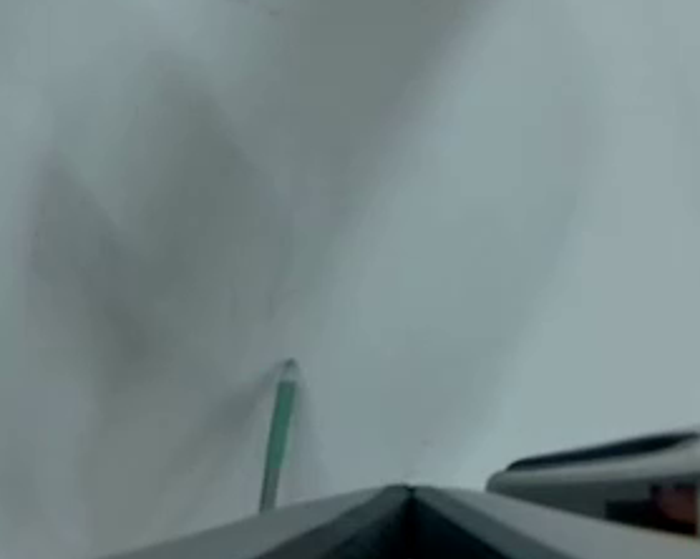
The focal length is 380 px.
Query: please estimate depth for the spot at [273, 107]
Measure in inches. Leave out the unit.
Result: 13.5
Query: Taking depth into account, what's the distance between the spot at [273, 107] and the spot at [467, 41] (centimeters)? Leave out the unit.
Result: 20.5
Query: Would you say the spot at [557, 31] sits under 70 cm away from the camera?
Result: yes
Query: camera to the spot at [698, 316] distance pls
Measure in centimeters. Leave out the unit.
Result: 57.3
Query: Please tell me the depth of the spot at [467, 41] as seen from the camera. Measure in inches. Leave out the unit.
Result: 13.5
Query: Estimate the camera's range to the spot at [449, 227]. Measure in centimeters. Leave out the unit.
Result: 41.9
